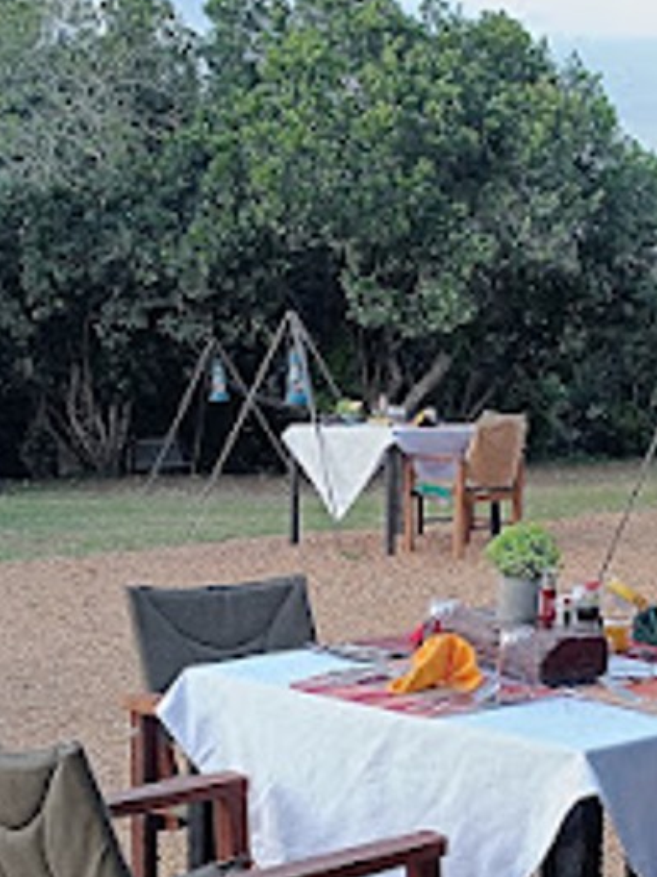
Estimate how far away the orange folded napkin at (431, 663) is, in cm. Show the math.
Edge pixels: (392, 681), (483, 678)
Actual span ≈ 16.2 cm
Span in pixels = √((483 − 392)² + (681 − 678)²) = 91 px
Focal length ≈ 1780 px
Distance = focal length × actual span / span in pixels = 1780 × 16.2 / 91 = 316.9 cm
